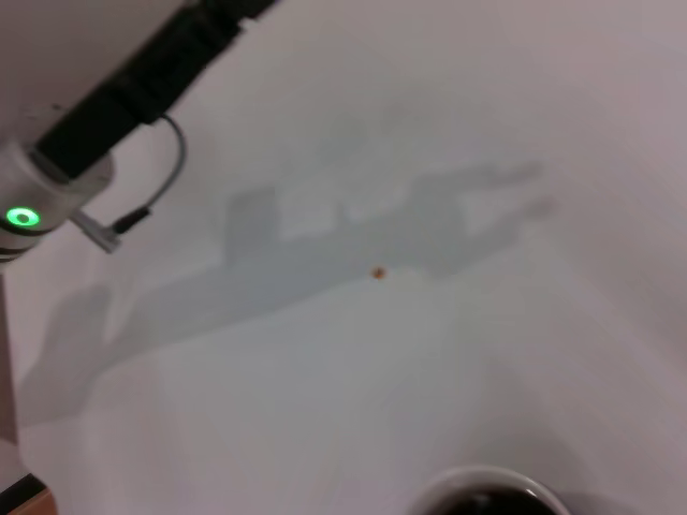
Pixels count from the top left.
The estimated depth of the spot at pixel [303, 446] from the camera is 40.2 centimeters.
Looking at the spot at pixel [354, 452] and the spot at pixel [207, 327], the one further back is the spot at pixel [207, 327].
The spot at pixel [193, 302] appears at a camera distance of 49.5 centimeters.
Relative to the camera, the spot at pixel [524, 121] sits at a depth of 46.6 centimeters.
In terms of distance to the camera, between the spot at pixel [566, 17] and the spot at pixel [543, 276] the larger belongs to the spot at pixel [566, 17].
Measured point to point, the spot at pixel [543, 276] and the spot at pixel [193, 302] are 25.7 centimeters apart.
